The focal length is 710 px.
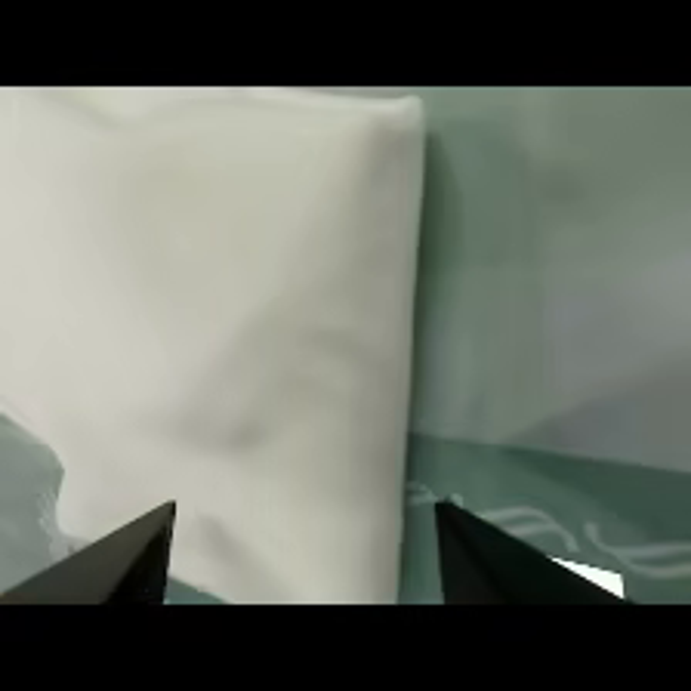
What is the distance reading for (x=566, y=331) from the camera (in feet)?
0.44

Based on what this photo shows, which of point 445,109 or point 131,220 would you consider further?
point 131,220

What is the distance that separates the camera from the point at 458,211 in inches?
5.63

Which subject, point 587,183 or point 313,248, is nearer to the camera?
point 587,183

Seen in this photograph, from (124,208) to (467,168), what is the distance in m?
0.11

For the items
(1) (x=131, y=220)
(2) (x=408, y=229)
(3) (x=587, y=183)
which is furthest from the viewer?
(1) (x=131, y=220)

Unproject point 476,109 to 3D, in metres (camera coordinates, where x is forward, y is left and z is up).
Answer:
(0.133, -0.033, 0.052)

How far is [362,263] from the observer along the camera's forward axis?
6.37 inches

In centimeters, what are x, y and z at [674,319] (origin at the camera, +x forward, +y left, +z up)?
(11.9, -6.3, 1.1)

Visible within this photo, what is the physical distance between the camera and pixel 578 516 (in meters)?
0.14

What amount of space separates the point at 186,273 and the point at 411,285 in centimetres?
7.2

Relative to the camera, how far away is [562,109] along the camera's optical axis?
12.1 cm

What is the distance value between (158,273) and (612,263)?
0.13 m

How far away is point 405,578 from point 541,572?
0.05m

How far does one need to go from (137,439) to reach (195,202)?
3.29 inches

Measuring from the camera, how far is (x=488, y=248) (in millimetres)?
141

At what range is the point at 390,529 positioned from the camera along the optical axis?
18.4 cm

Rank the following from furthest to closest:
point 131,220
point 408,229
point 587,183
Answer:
point 131,220, point 408,229, point 587,183

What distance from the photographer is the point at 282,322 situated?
18.0cm

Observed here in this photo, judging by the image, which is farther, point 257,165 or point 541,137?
point 257,165

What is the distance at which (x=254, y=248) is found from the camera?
0.18 m

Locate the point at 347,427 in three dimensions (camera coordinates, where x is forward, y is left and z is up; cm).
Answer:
(18.0, -1.2, -1.1)

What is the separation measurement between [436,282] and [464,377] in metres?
0.02
